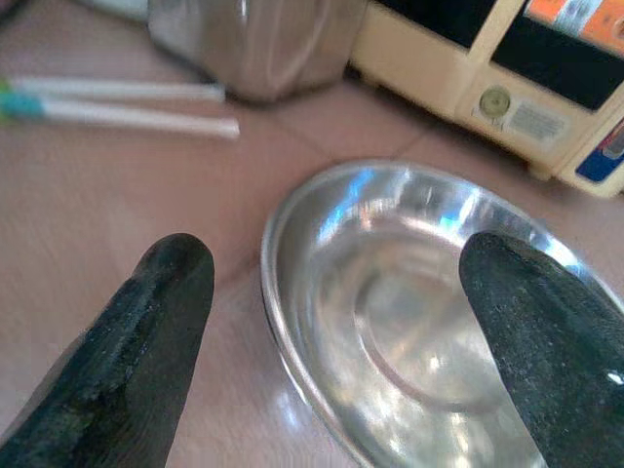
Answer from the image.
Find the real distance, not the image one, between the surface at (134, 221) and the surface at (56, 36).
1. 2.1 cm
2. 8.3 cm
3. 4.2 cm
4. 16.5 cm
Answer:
4
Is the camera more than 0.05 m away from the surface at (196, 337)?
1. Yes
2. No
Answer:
1
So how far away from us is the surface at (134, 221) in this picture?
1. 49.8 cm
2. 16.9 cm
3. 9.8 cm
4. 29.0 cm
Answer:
2
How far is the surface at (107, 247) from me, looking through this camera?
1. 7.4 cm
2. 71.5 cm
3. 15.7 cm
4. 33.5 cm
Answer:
3
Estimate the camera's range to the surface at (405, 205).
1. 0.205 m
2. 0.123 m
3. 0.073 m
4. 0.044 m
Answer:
1
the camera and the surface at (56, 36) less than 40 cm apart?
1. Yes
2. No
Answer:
1
